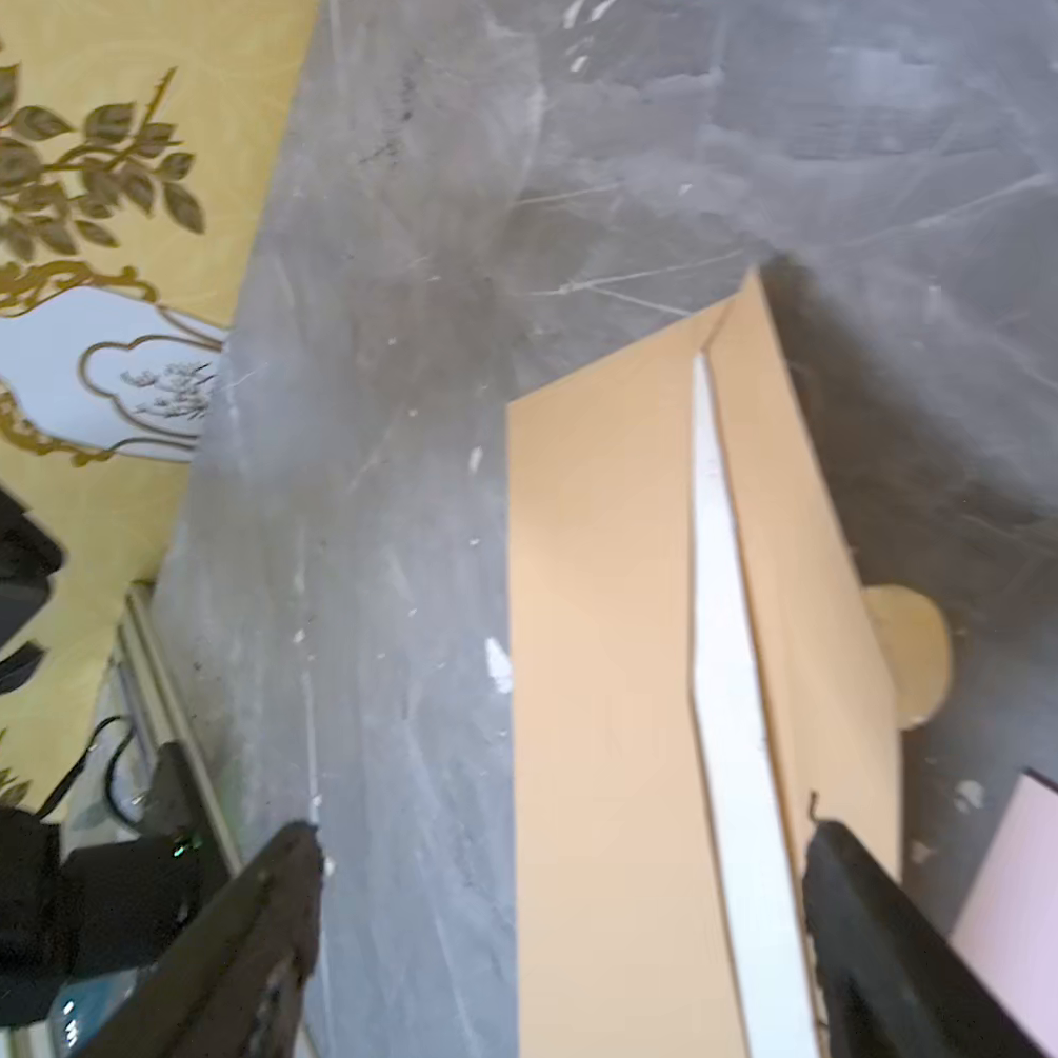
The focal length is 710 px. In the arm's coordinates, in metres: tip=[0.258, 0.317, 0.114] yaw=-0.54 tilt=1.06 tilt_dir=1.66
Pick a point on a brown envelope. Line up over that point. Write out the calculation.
Brown envelope: pixel (625, 979)
Spot straight below the gripper: (870, 802)
Offset right in the picture ≈ -0.082 m
Offset up in the picture ≈ -0.052 m
Picture right, in the arm's axes = (cos(yaw), sin(yaw)) = (cos(-0.54), sin(-0.54)) = (0.858, -0.514)
Picture up, in the arm's axes = (-sin(yaw), cos(yaw)) = (0.514, 0.858)
Move = offset right × picture right + offset up × picture up = -0.082 × (0.858, -0.514) + (-0.052) × (0.514, 0.858) = (-0.097, -0.002) m
New position = tip + move = (0.258, 0.317) + (-0.097, -0.002) = (0.161, 0.315) m
Distance to move = √((-0.097)² + (-0.002)²) = 0.097 m
Lined up before moving (within 0.02 m)? 0.097 ≥ 0.02, so no
